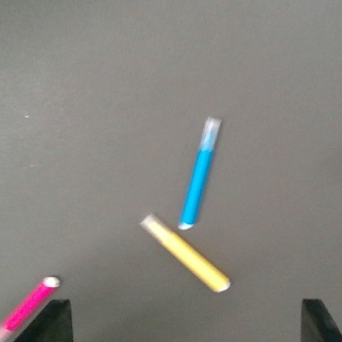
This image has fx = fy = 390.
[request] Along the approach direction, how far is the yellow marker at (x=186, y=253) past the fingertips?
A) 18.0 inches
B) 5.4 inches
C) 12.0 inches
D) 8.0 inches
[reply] C)
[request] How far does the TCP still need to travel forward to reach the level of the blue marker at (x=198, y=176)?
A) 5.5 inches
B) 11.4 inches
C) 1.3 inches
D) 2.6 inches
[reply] B)
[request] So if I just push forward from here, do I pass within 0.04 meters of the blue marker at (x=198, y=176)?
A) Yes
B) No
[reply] A)
